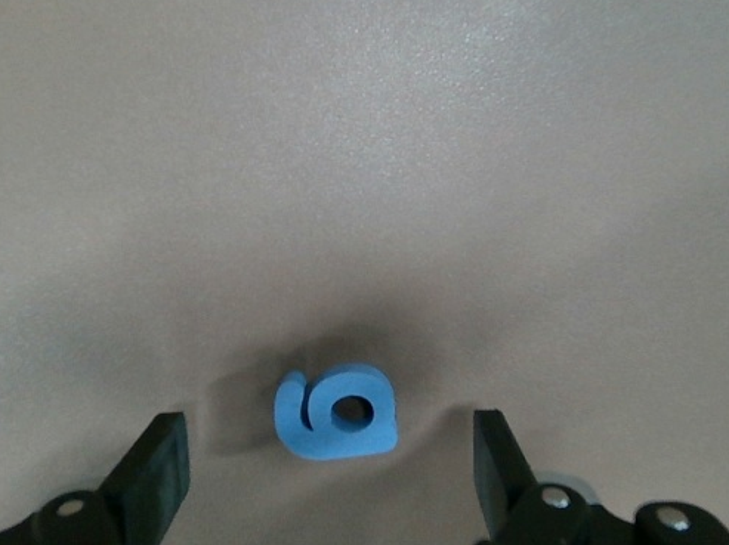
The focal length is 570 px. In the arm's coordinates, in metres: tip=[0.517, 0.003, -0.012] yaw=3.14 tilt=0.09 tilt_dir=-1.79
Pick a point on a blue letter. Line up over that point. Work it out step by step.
Blue letter: at (337, 415)
Where the gripper would land: (330, 426)
Offset right in the image ~ 0.003 m
Offset up in the image ~ 0.005 m
Image right, in the arm's axes = (cos(yaw), sin(yaw)) = (cos(3.14), sin(3.14)) = (-1.000, 0.002)
Image up, in the arm's axes = (-sin(yaw), cos(yaw)) = (-0.002, -1.000)
Move = offset right * image right + offset up * image up = 0.003 * (-1.000, 0.002) + 0.005 * (-0.002, -1.000) = (-0.003, -0.005) m
New position = tip + move = (0.517, 0.003) + (-0.003, -0.005) = (0.514, -0.002) m
Length of the move = sqrt((-0.003)**2 + (-0.005)**2) = 0.006 m
Already lined up (within 0.02 m)? 0.006 < 0.02, so yes
